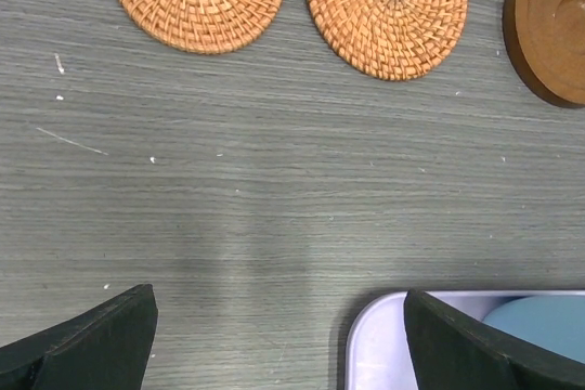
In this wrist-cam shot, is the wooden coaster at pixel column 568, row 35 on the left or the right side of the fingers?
The wooden coaster at pixel column 568, row 35? right.
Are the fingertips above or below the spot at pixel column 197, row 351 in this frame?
The fingertips appear above the spot at pixel column 197, row 351 in the frame.
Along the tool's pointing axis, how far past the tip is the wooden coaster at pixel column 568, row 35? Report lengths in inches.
Roughly 8.4 inches.
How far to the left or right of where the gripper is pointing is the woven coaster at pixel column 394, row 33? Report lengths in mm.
Just about 68 millimeters right.
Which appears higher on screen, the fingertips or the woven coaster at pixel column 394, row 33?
In the photo, the woven coaster at pixel column 394, row 33 appears higher than the fingertips.
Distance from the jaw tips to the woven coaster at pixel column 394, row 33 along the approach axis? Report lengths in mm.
183 millimeters.
